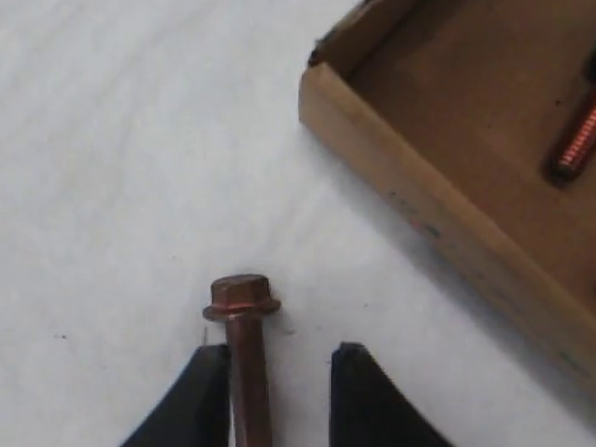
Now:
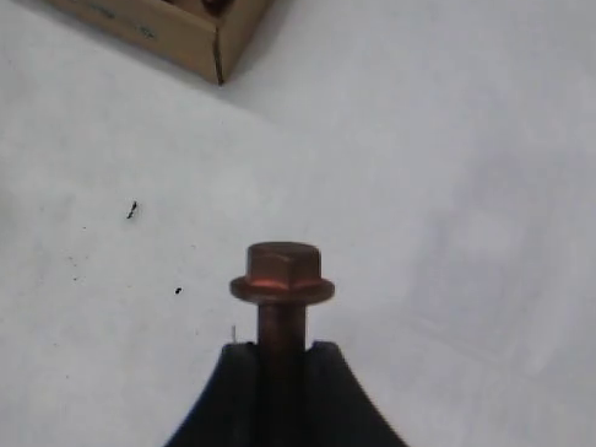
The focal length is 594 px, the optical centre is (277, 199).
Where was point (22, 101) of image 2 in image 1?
hidden
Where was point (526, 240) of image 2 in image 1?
out of view
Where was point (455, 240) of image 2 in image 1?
out of view
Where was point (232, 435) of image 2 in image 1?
on the gripper
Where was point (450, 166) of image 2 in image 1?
out of view
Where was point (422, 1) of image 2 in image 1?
out of view
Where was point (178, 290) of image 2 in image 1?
out of view
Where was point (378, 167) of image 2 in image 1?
out of view
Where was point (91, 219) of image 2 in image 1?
out of view
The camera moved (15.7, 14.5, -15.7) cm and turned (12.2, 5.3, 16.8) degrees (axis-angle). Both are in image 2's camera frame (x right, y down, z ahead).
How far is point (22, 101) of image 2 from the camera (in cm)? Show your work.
In image 1: hidden, so can't triangulate
Estimated depth ≈ 30.8 cm
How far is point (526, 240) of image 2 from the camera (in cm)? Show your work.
In image 1: out of view, so can't triangulate
Estimated depth ≈ 30.0 cm
